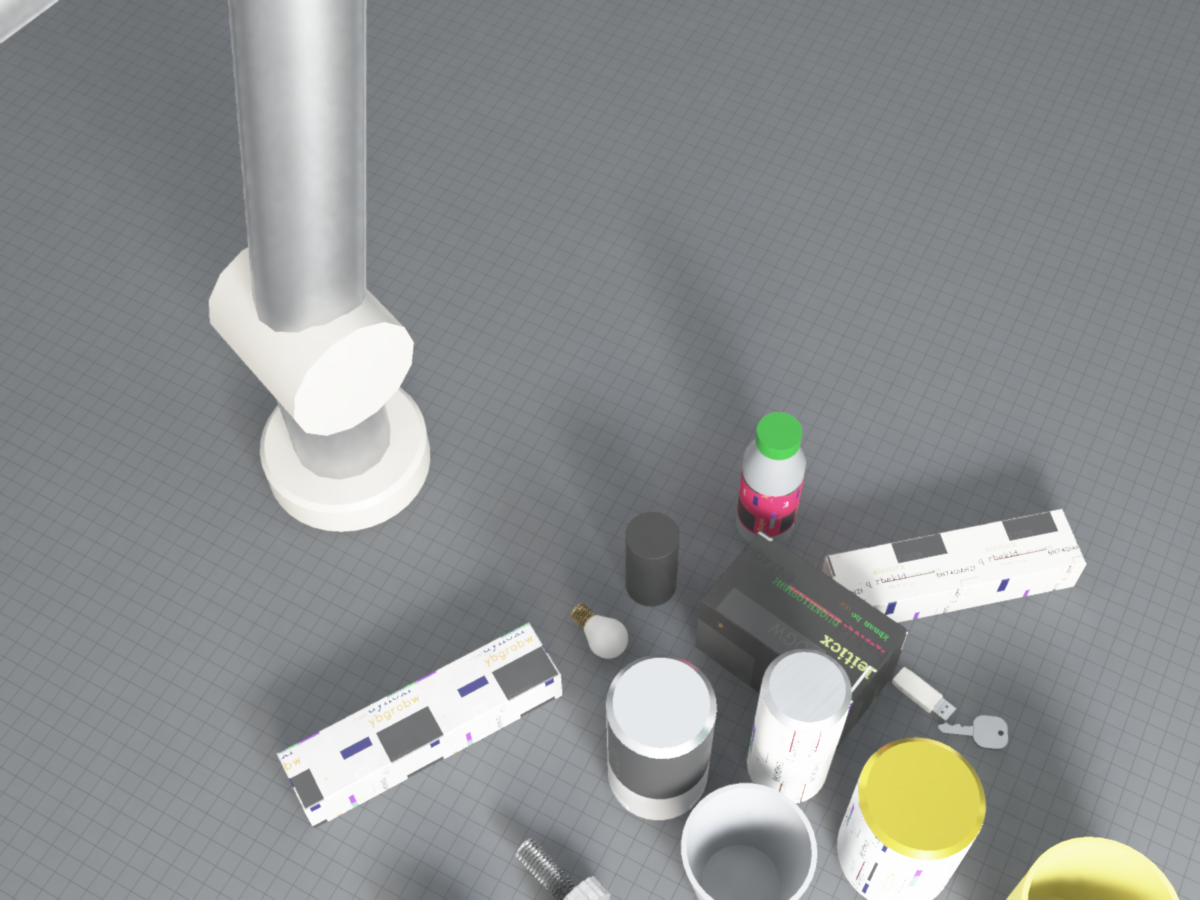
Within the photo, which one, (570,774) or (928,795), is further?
(570,774)

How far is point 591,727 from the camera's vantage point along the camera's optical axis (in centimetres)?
101.0

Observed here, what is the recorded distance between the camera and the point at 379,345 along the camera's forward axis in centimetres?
95.7

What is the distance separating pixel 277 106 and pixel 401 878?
488 millimetres

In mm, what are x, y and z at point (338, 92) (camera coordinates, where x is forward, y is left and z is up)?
(801, 141, 192)

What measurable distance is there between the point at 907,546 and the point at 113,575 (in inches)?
22.34

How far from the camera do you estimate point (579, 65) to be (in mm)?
1347

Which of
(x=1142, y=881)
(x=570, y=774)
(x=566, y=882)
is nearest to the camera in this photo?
(x=1142, y=881)

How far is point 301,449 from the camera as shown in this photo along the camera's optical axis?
1.06m

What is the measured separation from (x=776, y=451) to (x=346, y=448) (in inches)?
11.84

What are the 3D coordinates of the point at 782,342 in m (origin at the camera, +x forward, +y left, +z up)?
(1.179, -0.144, 0.085)

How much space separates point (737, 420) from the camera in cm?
114.1

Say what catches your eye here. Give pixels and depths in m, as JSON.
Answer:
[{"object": "can", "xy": [910, 820], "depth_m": 0.861}, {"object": "bottle", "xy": [771, 479], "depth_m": 1.007}]

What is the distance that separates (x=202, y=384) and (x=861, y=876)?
61.8cm

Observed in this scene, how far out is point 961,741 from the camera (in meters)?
1.00

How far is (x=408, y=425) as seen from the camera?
1100 mm

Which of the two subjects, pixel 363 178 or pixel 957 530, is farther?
pixel 957 530

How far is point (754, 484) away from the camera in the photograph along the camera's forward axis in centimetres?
101.8
